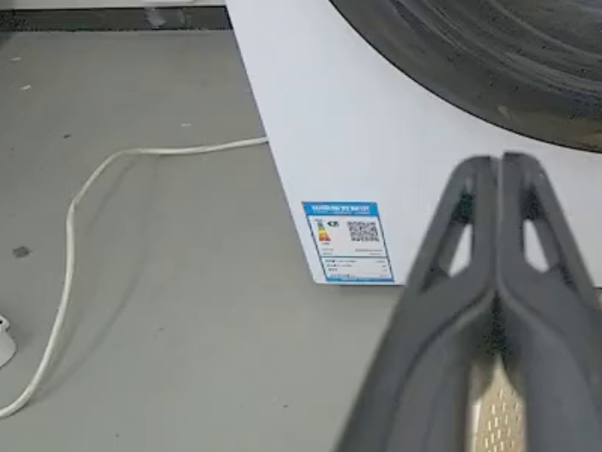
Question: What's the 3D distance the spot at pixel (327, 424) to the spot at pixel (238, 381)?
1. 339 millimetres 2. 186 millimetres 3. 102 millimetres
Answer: 3

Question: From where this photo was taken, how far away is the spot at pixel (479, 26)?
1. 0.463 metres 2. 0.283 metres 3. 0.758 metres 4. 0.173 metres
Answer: 1

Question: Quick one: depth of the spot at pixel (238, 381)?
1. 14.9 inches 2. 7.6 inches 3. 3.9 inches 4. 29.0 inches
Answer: 4

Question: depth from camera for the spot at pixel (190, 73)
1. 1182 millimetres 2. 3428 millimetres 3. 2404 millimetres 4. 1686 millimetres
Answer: 1

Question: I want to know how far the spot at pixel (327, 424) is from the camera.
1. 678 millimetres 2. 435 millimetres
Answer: 1

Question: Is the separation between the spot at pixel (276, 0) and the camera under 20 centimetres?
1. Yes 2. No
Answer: 2

